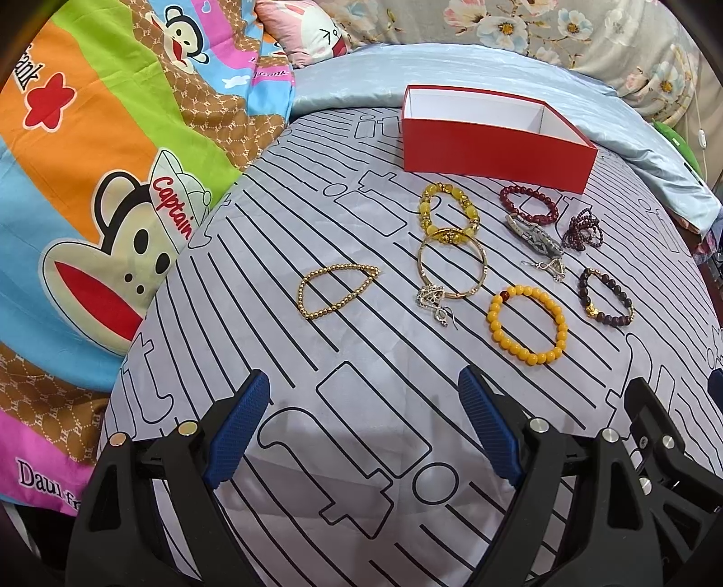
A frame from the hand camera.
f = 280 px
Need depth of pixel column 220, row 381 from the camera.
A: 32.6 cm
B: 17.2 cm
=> B
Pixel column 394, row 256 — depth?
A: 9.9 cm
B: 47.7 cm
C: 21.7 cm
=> C
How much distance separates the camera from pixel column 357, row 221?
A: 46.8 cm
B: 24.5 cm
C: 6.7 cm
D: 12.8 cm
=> B
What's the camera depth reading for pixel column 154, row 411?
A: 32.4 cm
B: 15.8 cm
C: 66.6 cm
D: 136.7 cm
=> B
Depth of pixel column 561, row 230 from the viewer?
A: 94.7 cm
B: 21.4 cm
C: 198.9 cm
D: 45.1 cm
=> B
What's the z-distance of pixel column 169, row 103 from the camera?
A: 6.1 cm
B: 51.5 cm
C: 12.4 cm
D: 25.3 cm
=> D
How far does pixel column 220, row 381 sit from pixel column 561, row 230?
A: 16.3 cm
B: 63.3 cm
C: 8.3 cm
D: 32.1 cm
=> D
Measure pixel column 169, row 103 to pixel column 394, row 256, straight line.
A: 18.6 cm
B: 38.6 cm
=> B
